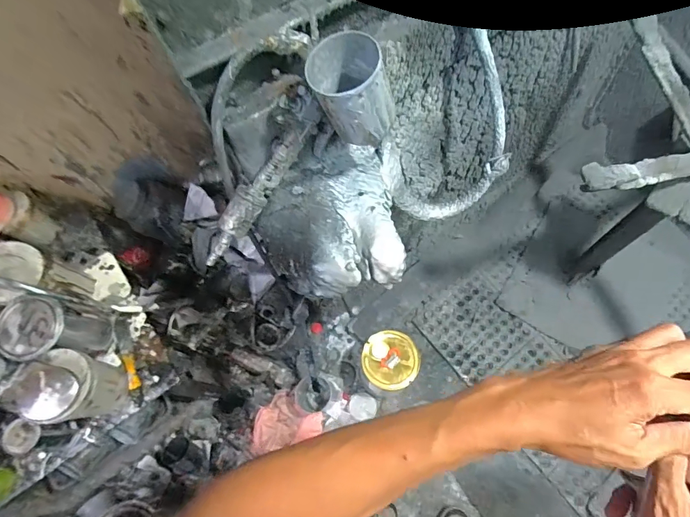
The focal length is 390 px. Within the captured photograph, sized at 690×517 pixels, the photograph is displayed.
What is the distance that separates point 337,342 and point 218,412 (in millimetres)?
425

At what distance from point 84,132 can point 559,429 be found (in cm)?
102.9

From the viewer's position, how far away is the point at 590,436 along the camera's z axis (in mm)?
240

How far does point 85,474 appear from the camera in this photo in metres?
1.089

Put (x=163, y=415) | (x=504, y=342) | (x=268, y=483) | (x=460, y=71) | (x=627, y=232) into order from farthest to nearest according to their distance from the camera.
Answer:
(x=504, y=342), (x=163, y=415), (x=627, y=232), (x=460, y=71), (x=268, y=483)

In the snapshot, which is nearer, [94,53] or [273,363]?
[94,53]

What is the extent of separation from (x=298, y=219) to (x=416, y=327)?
0.970 meters

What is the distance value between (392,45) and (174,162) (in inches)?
29.45

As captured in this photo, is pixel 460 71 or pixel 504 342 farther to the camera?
pixel 504 342

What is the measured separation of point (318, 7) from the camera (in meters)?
0.443

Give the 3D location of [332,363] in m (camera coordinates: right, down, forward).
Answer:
(-0.034, 0.357, 1.350)

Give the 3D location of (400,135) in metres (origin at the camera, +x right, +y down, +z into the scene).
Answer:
(0.095, -0.205, 0.650)

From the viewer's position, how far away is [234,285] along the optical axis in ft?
3.737

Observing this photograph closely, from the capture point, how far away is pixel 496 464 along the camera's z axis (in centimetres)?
116.8

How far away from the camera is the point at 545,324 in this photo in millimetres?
1280

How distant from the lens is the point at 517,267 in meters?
1.393

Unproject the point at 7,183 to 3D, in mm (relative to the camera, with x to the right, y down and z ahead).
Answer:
(-666, -150, 868)

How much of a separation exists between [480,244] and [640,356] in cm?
124.0

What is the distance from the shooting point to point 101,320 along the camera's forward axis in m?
0.840

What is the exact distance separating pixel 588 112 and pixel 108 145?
1520 millimetres

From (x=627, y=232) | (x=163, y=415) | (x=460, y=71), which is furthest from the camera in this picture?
(x=163, y=415)

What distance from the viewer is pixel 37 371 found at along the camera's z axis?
0.665m

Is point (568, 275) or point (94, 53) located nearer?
point (94, 53)
